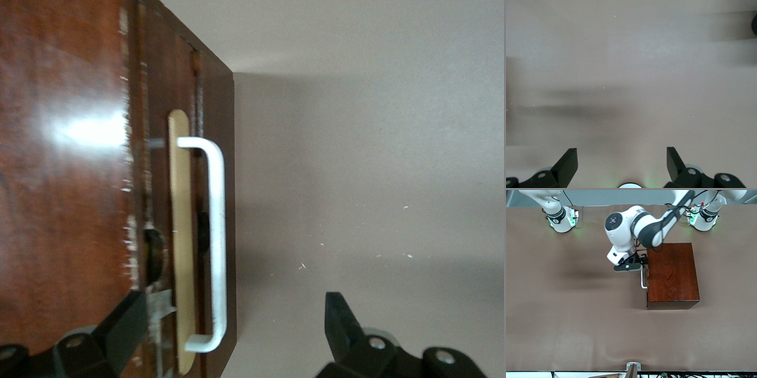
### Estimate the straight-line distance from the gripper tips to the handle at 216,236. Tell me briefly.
It measures 68 millimeters.

